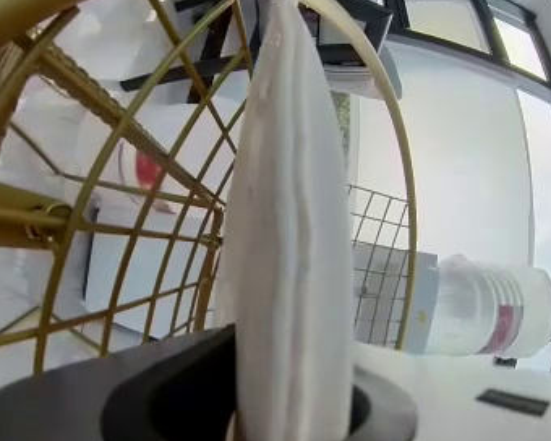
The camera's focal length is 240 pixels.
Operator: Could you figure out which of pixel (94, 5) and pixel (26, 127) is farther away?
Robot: Pixel (94, 5).
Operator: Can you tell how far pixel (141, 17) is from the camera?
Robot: Around 50.3 centimeters.
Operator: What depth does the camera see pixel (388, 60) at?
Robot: Around 61.9 centimeters.
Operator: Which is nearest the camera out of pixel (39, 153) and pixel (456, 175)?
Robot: Pixel (39, 153).
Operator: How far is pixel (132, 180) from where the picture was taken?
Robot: Around 42.2 centimeters.
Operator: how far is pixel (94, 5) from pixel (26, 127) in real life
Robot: Around 33.5 centimeters.
